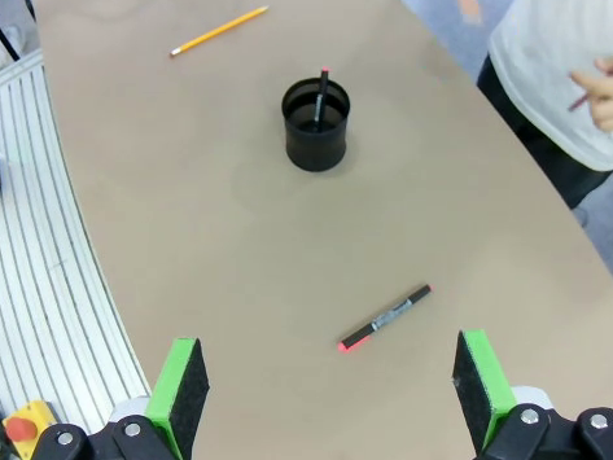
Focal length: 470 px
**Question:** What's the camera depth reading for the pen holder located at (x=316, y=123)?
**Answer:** 57.7 cm

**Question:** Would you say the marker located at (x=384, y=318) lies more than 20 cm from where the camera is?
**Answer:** yes

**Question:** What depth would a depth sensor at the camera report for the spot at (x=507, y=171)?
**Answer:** 61.5 cm

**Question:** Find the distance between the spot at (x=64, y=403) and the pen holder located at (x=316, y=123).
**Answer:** 58.5 cm

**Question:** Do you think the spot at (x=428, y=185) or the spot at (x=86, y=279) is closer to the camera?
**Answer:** the spot at (x=428, y=185)

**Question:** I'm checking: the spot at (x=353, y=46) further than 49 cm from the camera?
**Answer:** yes

